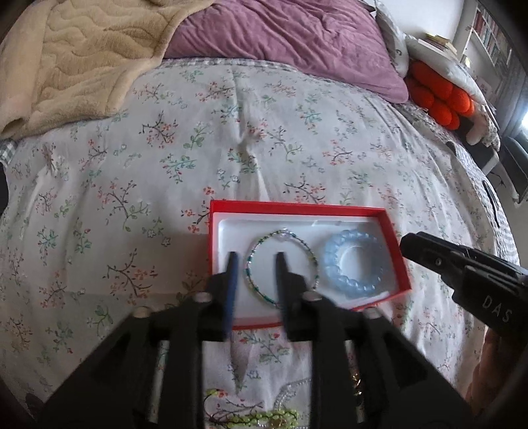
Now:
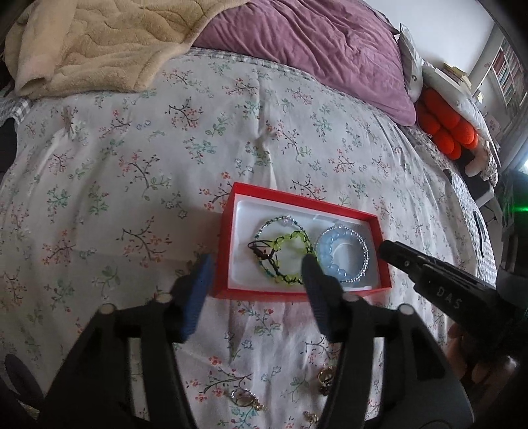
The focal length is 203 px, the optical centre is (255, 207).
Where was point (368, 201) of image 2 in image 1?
[373, 191]
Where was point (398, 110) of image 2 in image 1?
[389, 88]
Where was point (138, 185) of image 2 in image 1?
[118, 216]
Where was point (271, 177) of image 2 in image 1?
[260, 184]
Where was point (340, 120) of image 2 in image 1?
[329, 108]
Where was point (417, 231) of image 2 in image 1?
[430, 214]
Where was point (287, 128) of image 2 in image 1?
[272, 126]
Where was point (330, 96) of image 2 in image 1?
[315, 84]
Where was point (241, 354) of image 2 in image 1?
[248, 385]
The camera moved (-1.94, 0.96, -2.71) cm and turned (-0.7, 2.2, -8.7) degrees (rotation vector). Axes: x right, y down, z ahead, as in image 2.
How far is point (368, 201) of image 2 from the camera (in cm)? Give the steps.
Match in image 1: (373, 191)
Lens distortion: too large to triangulate
Depth by eye ≈ 29.6 cm
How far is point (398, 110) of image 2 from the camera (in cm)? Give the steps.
Match in image 1: (389, 88)
Lens distortion: too large to triangulate
Depth by eye ≈ 52.9 cm
